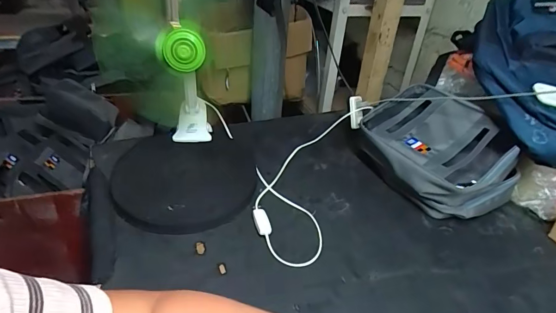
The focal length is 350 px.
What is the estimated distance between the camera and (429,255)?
611 mm

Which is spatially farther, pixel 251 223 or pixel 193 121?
pixel 193 121

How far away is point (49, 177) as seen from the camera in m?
1.017

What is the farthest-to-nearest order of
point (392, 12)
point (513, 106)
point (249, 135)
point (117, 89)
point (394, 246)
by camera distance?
point (117, 89)
point (392, 12)
point (249, 135)
point (513, 106)
point (394, 246)

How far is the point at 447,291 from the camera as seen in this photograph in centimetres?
55.5

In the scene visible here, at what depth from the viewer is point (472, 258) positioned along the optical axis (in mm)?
610

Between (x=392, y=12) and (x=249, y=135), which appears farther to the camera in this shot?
(x=392, y=12)

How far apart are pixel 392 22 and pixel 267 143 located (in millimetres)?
659

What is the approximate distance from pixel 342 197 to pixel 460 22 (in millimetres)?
1061

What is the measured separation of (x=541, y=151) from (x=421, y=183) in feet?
0.706

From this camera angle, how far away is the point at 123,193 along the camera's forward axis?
64.4cm

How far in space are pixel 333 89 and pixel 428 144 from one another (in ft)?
3.023

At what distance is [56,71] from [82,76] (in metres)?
0.105

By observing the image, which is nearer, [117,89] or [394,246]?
[394,246]

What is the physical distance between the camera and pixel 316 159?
0.835 meters

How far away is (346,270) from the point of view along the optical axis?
0.569 m

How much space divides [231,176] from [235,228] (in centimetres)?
14.7

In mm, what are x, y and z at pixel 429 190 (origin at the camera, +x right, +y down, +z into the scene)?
(288, 66, 669)

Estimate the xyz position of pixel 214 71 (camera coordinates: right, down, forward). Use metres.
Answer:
(-0.225, -0.302, 1.251)

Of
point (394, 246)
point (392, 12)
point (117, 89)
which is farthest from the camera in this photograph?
point (117, 89)

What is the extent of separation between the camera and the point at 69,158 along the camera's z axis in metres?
1.154

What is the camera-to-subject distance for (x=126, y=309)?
279mm

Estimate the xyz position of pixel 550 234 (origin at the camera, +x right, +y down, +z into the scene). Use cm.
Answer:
(51.5, 14.6, 66.4)
